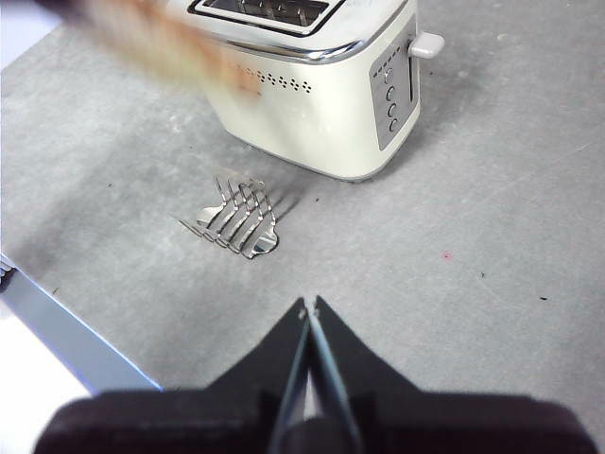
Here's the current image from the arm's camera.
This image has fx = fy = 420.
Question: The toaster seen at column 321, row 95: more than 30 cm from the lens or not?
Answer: Yep

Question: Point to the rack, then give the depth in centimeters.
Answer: column 237, row 222, 50 cm

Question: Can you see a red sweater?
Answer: Nope

